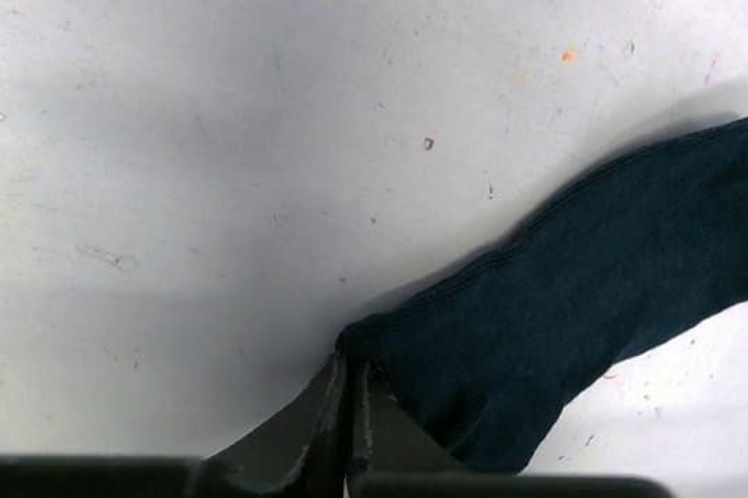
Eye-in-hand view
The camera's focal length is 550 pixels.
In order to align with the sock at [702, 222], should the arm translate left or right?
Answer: right
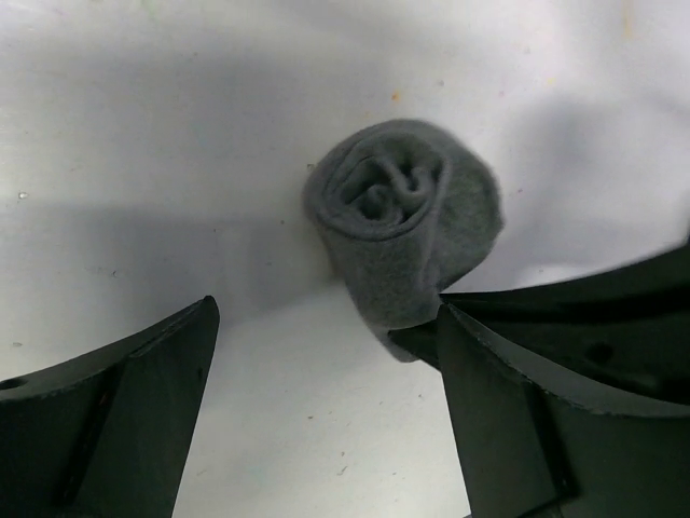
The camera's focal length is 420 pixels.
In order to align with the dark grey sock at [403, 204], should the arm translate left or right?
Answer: right
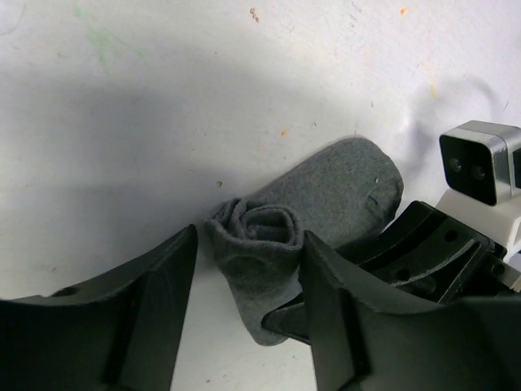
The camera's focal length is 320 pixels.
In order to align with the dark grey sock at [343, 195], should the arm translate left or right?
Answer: right
